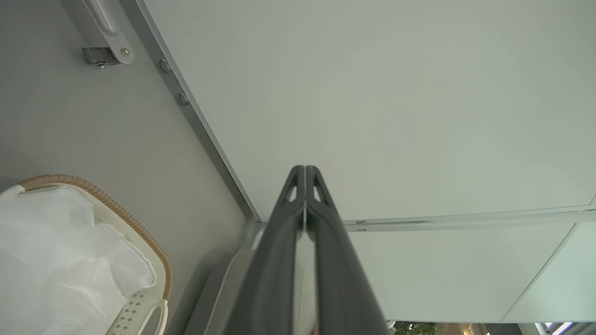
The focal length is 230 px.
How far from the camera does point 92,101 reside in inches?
17.41

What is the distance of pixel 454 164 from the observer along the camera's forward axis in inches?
24.69

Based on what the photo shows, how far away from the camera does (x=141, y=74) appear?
55.6 cm

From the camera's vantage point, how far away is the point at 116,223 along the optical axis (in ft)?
1.124

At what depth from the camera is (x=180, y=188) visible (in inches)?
25.32

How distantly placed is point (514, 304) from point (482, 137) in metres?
1.025

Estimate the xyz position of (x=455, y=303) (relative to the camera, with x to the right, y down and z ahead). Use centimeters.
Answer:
(76.5, 70.3, 107.0)

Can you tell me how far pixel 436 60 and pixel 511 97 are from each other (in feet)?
0.648

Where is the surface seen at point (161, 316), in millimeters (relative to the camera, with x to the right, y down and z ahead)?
(-231, 266, 371)

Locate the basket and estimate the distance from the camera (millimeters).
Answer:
[139,232], 363 millimeters

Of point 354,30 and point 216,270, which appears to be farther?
point 216,270

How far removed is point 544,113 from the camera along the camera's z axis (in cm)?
49.7

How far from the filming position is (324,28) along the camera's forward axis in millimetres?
476

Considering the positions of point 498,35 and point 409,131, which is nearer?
point 498,35

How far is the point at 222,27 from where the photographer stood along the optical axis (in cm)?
50.3

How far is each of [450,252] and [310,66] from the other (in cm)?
86.3

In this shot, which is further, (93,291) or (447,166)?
(447,166)

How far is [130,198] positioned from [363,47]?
0.612 metres
